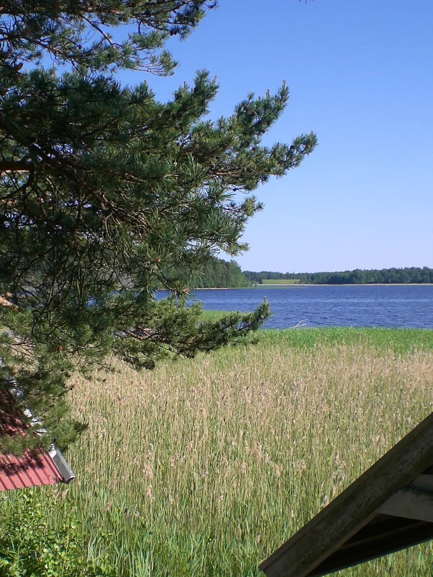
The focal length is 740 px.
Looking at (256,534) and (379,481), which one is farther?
(256,534)

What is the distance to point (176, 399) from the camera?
13.6m

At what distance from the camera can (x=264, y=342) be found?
1139 inches

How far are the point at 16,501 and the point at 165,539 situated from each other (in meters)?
2.04

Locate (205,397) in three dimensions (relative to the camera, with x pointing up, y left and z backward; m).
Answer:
(-2.02, 0.19, -13.53)

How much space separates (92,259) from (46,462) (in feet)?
6.61

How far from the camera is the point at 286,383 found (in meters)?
15.9

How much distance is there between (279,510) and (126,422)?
14.7ft

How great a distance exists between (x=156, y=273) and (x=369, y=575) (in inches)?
152

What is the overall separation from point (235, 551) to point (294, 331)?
1235 inches

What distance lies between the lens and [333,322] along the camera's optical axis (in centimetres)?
6321

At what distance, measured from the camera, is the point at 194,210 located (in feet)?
15.6

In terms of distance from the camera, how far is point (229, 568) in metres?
7.26

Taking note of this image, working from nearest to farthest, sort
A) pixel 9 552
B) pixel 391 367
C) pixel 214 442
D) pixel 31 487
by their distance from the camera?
pixel 9 552 < pixel 31 487 < pixel 214 442 < pixel 391 367

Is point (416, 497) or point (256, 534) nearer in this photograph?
point (416, 497)

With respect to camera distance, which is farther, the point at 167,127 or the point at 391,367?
the point at 391,367

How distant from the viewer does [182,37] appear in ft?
21.3

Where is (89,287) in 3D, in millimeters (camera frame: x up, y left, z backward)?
(4, 933, -5456)

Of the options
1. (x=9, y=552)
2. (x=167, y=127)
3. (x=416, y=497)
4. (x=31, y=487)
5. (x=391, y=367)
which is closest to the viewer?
(x=416, y=497)

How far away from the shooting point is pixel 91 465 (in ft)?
33.9

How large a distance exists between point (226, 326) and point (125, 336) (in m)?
0.94

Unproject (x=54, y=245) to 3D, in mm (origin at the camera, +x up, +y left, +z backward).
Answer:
(282, 1080, -4983)

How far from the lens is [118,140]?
4722 millimetres
